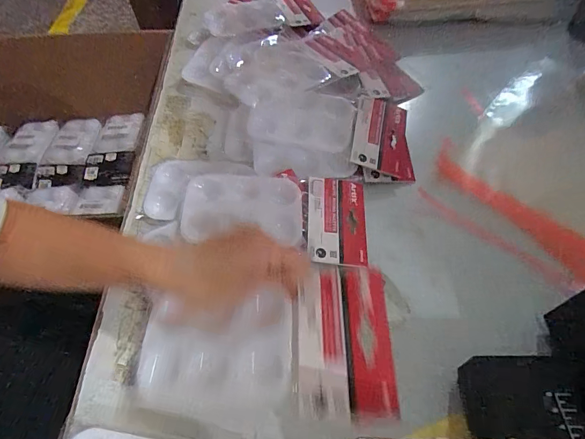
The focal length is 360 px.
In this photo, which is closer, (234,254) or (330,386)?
(330,386)

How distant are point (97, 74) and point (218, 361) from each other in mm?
673

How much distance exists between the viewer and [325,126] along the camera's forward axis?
43.0 centimetres

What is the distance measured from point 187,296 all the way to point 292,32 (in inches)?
19.05

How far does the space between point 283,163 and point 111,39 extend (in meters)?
0.475

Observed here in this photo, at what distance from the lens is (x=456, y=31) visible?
0.607 meters

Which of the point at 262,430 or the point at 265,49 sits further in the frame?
the point at 265,49

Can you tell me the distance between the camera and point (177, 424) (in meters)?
0.289

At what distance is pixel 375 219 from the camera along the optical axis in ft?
1.318

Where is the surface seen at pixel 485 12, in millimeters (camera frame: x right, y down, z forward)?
(311, -333, 593)

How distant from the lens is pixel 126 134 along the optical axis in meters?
0.730

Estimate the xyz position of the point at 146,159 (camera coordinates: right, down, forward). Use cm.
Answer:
(-19.1, -7.9, 46.2)

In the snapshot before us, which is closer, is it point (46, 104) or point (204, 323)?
point (204, 323)

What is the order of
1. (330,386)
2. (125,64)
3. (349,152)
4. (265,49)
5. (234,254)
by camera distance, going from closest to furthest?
(330,386)
(234,254)
(349,152)
(265,49)
(125,64)

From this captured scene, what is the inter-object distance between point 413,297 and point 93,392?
0.299m

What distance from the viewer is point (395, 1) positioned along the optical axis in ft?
1.954

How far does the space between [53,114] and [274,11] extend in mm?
512

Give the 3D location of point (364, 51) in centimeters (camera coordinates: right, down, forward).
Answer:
(10.3, -23.9, 51.6)

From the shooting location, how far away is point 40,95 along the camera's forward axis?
0.725m

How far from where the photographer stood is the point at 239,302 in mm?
274

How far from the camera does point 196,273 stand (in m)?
0.277

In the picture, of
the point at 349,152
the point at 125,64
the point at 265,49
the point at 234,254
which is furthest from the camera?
the point at 125,64
